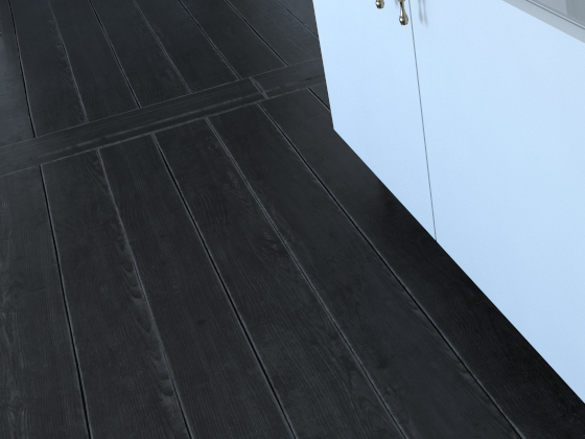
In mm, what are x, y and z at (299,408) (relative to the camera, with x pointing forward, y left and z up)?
(1715, -13, -345)

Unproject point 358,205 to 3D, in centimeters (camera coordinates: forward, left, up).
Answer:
(227, -16, 4)

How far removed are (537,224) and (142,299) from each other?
39.8 inches

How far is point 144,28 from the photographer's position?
12.0 ft

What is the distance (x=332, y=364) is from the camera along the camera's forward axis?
1799 millimetres

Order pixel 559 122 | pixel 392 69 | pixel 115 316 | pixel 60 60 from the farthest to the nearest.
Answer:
pixel 60 60 → pixel 115 316 → pixel 392 69 → pixel 559 122

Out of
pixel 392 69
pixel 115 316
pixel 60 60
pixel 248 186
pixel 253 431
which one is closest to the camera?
pixel 253 431

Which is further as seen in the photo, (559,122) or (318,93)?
(318,93)

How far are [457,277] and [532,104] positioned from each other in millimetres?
731

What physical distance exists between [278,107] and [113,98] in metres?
0.63

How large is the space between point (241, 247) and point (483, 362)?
70 cm

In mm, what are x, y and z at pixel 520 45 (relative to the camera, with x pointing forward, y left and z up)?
(1263, -319, 243)

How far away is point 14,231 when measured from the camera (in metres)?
2.46

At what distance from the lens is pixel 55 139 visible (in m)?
2.89

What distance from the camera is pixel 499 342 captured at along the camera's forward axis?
1766 mm

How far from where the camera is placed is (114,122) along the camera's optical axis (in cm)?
293

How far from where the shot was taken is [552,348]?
1.49 metres

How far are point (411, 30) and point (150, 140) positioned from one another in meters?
1.32

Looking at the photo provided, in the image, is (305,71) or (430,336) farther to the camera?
(305,71)

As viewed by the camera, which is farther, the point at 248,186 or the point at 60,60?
the point at 60,60

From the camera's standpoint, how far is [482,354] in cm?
175

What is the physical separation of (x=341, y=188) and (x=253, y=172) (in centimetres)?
28

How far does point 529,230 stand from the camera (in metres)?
1.43
